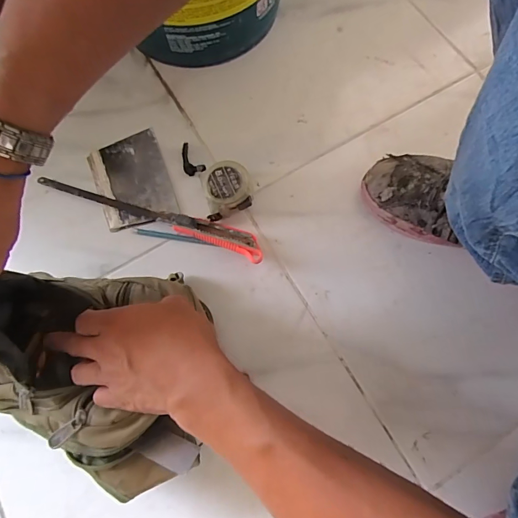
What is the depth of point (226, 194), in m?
0.472
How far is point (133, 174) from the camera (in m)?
0.519
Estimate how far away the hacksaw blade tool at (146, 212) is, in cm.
50.1
